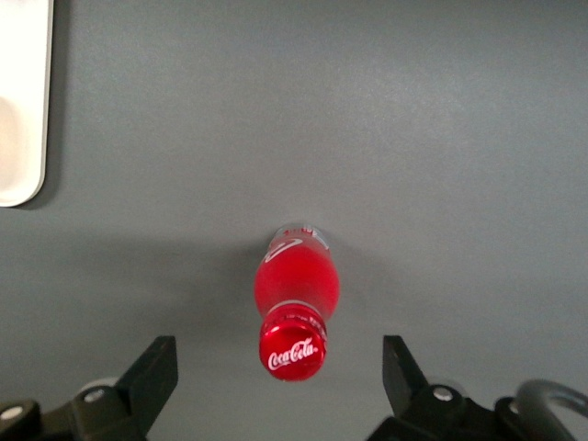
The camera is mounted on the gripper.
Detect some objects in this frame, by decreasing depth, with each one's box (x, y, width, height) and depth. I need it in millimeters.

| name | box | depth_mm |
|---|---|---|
| white plastic tray | [0, 0, 53, 207] | 286 |
| red coca-cola bottle | [254, 224, 85, 156] | 166 |

